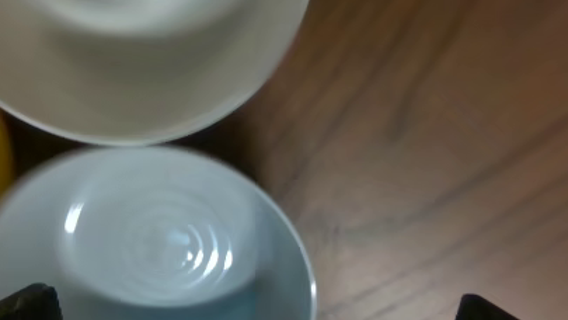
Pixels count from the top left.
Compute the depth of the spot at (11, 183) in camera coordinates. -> Approximately 17.7 centimeters.
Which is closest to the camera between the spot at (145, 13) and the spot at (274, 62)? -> The spot at (274, 62).
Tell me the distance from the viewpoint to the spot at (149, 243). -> Approximately 19.9 centimeters.
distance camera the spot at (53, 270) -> Approximately 19.7 centimeters.
